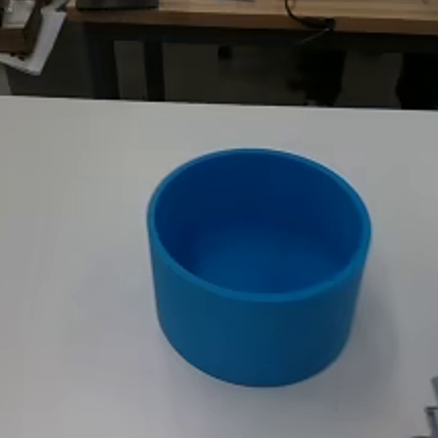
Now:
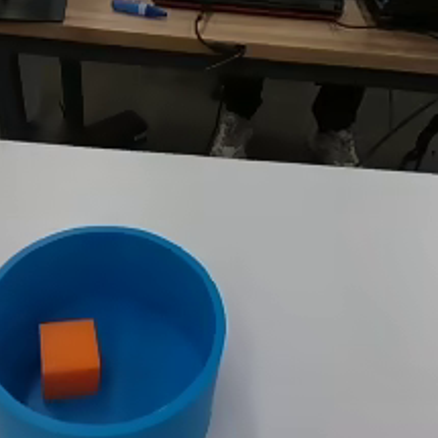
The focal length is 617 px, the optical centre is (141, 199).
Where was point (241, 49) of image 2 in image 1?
[331, 23]
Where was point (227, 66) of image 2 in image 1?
[316, 41]
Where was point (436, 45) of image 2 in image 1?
out of view
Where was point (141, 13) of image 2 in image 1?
out of view
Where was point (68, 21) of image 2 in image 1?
[163, 6]
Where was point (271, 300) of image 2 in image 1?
[393, 221]
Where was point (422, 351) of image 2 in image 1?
out of view
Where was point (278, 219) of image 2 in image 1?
[391, 155]
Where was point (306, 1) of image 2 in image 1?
out of view
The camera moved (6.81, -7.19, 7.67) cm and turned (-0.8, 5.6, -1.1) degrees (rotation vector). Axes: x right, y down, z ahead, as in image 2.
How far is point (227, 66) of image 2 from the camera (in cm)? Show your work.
Same point in image 1: (316, 41)
Lens distortion: small
Without the rotation = (316, 41) rotated by (0.8, -5.6, 1.1) degrees = (256, 38)
Parallax in x = 256 - 227 = 29 px
Pixels from centre = 256 - 141 = 115 px
Depth = (focal length * move right - pixels from centre * move ahead) / parallax = (617 * 6.81 - 115 * 7.67) / 29 = (4201.77 - 882.05) / 29 = 3319.72 / 29 = 114.5 cm
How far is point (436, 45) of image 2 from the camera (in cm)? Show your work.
Same point in image 1: out of view, so can't triangulate
Estimated depth: about 112.1 cm
